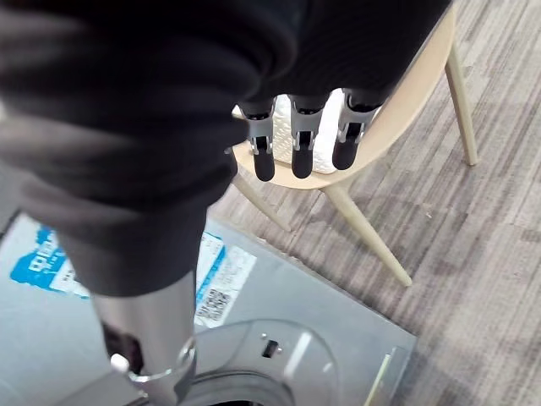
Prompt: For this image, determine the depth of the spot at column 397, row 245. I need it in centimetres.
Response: 63.1

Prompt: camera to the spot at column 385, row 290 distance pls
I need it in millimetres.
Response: 599

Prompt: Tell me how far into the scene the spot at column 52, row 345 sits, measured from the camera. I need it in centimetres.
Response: 16.3

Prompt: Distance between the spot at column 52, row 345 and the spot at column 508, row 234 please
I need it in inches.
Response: 27.5

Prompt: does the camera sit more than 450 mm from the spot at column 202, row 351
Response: No

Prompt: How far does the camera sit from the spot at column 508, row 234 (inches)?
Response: 20.1

